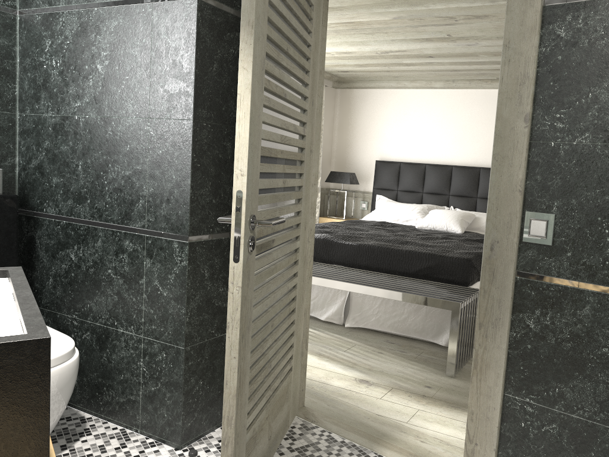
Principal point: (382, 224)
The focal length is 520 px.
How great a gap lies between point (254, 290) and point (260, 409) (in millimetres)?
565

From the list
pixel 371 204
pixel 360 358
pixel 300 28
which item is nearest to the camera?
pixel 300 28

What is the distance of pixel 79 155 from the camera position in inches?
109

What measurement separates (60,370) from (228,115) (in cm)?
140

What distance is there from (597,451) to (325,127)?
658 centimetres

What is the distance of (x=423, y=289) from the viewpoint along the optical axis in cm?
410

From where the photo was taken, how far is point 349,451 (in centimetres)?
270

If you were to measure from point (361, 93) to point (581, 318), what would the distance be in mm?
6406

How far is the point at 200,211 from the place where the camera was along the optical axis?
2532 millimetres

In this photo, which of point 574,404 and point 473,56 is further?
point 473,56

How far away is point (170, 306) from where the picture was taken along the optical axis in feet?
8.39

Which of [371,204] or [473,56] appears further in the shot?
[371,204]

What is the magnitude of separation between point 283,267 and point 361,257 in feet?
7.59

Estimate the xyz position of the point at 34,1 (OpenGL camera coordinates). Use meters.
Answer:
(-1.91, 1.23, -2.86)

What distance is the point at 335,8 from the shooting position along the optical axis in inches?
172

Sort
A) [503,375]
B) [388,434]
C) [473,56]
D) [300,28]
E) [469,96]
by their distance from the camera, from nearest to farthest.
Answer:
1. [503,375]
2. [300,28]
3. [388,434]
4. [473,56]
5. [469,96]

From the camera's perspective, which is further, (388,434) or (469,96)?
(469,96)

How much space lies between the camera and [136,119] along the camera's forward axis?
2.58 metres

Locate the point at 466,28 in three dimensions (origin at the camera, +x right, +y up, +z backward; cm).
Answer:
(76, 176, -467)

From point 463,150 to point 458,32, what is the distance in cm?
264

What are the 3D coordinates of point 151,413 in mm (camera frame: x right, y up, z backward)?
(-1185, -969, -2661)

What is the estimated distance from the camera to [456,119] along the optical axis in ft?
24.0

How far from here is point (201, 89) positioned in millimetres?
2453
